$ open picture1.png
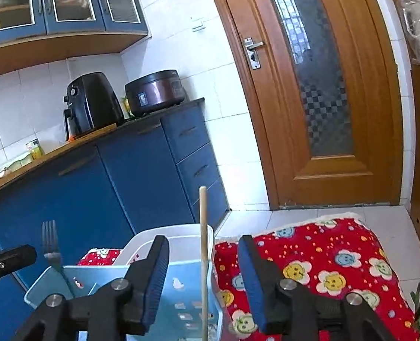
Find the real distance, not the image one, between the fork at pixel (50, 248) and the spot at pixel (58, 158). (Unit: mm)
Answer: 508
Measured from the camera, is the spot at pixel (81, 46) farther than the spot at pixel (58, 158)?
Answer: yes
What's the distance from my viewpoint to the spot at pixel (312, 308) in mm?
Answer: 62
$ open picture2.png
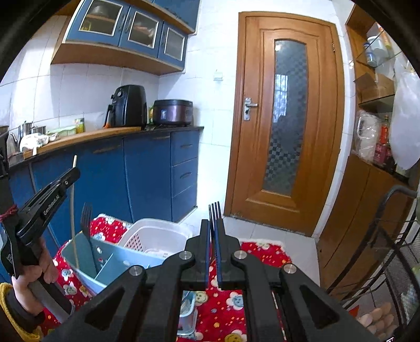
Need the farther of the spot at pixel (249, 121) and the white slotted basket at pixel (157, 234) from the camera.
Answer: spot at pixel (249, 121)
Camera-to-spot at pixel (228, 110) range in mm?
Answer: 1190
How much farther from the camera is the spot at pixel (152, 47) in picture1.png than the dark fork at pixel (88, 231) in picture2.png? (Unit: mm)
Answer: 1139
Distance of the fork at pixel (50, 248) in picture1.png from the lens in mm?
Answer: 186
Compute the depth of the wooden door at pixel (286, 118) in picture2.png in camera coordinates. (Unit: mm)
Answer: 1033
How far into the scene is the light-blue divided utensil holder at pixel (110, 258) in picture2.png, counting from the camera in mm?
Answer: 181
